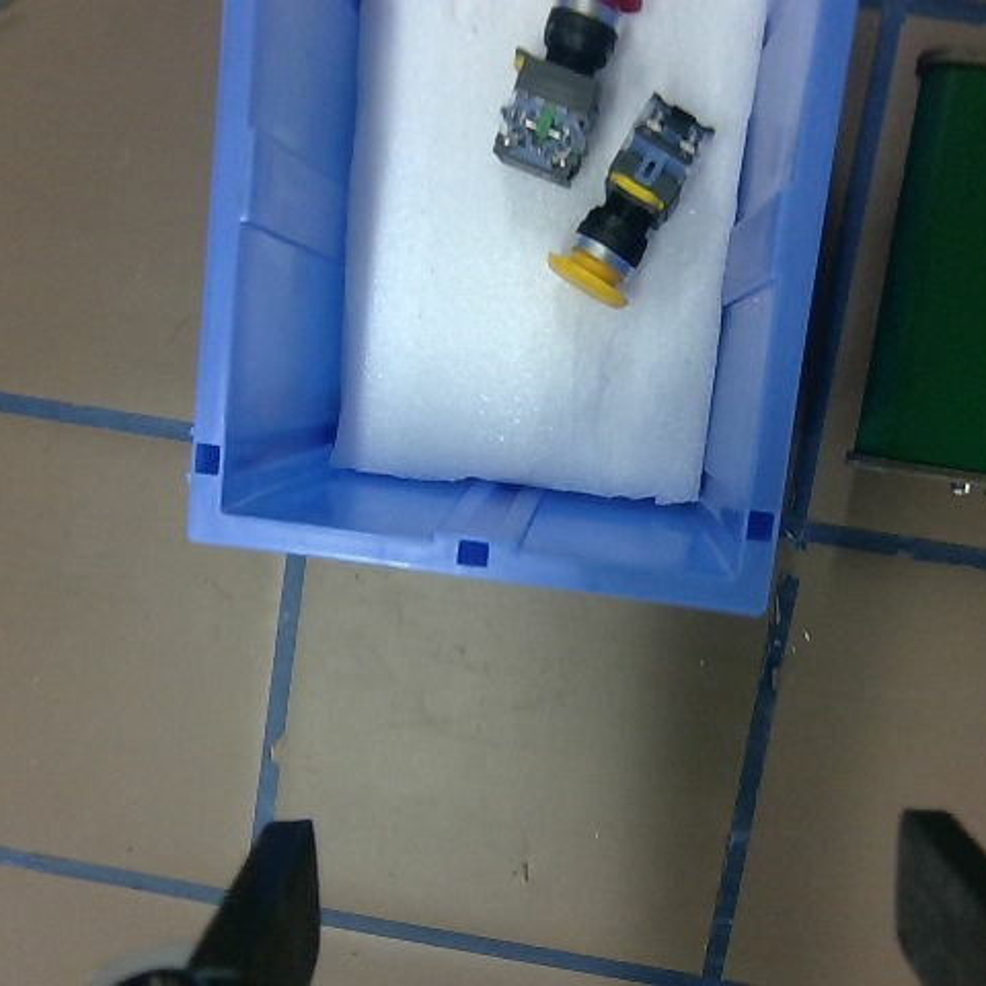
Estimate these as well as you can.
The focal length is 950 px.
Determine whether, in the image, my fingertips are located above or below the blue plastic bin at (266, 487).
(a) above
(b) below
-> (b) below
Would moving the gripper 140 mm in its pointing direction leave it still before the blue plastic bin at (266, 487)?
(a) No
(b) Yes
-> (b) Yes
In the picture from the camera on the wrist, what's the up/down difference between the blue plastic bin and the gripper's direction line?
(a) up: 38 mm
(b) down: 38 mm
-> (a) up: 38 mm
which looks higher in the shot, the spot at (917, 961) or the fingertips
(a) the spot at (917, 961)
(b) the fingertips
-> (b) the fingertips
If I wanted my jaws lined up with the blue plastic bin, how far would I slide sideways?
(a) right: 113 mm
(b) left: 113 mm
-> (b) left: 113 mm
